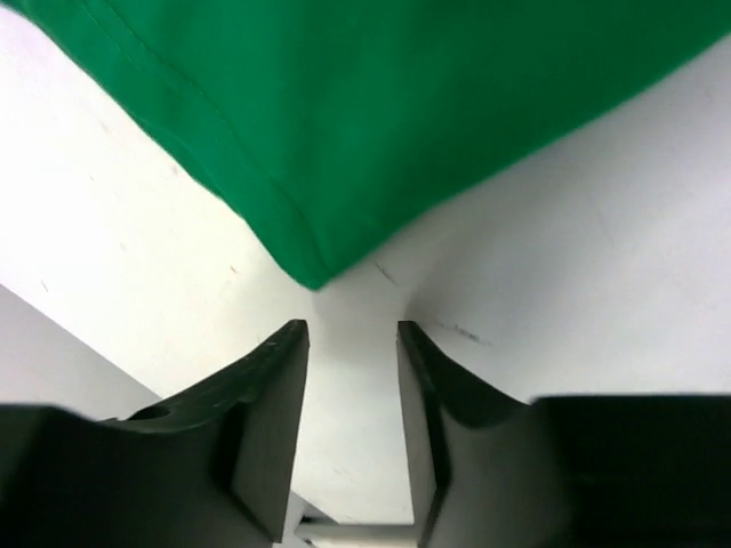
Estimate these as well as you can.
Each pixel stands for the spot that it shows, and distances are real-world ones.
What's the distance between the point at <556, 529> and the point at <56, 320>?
Somewhere around 35.4 cm.
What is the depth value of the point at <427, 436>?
About 7.5 cm.
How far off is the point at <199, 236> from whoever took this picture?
The camera is 16.6 cm from the point at <199, 236>.
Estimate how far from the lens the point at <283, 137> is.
It's roughly 11.6 cm from the lens.
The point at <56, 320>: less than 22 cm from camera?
no
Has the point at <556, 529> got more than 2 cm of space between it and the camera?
yes
